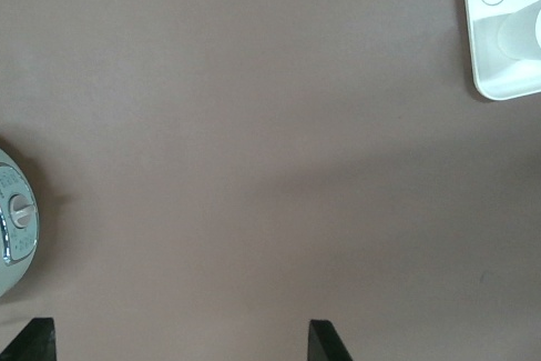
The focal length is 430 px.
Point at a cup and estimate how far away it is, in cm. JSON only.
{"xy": [529, 36], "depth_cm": 48.1}
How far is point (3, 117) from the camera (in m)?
0.572
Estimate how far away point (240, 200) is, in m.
0.586
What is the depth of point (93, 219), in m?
0.597
